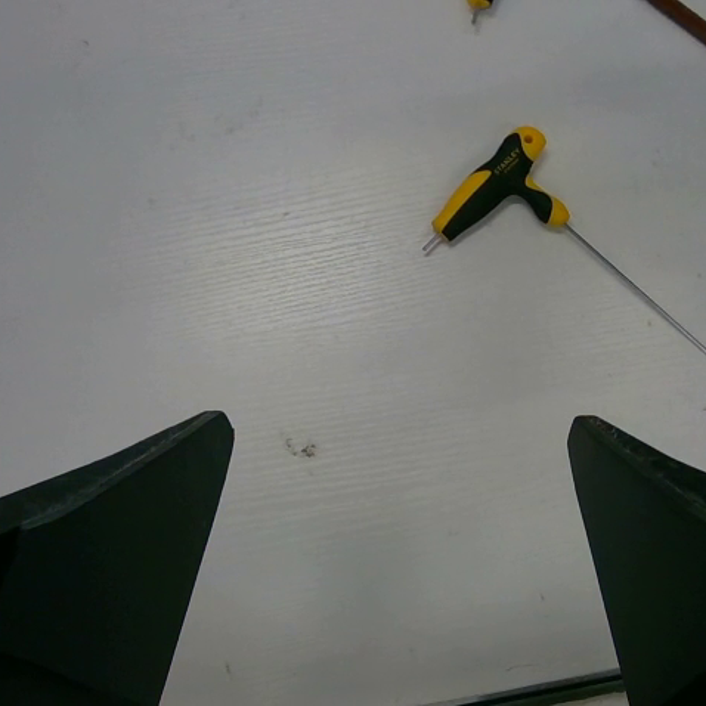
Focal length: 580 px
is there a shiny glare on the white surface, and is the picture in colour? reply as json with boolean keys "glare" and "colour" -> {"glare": true, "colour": true}
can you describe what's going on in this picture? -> the camera looks down at a white, slightly marked surface, with two dark gripper fingers reaching in from the bottom corners. a yellow and black t-handle tool with a long metal shaft lies towards the upper right. bits of another yellow item and a brown stick-like thing peek in at the top edge.
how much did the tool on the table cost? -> can't tell from the photo
What's the fingertip-to-target distance if the target is the point at <498, 182>? [millimetres] Number only. -> 196
